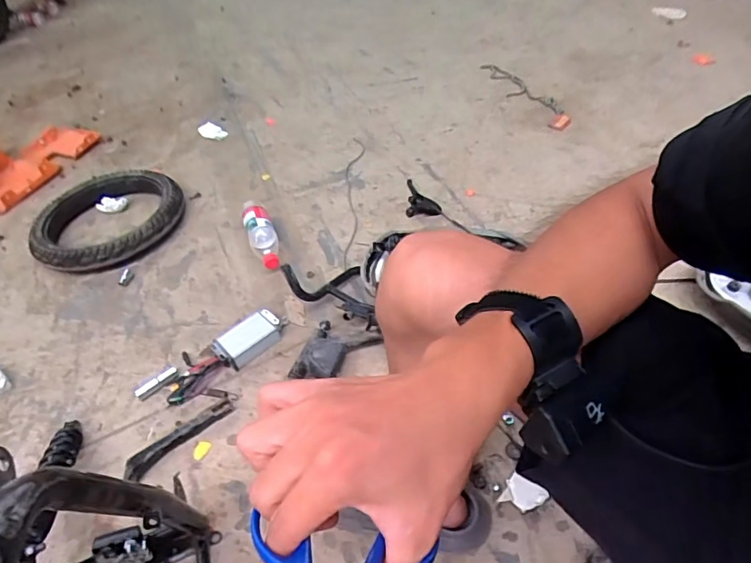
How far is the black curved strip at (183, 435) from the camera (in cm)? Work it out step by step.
Edges: (124, 478), (229, 399)
Physical size ≈ 22.1 cm
Apparent size = √((229 − 124)² + (478 − 399)²) = 131 px
Focal length ≈ 480 px
Distance from the camera = focal length × physical size / apparent size = 480 × 22.1 / 131 = 81.0 cm
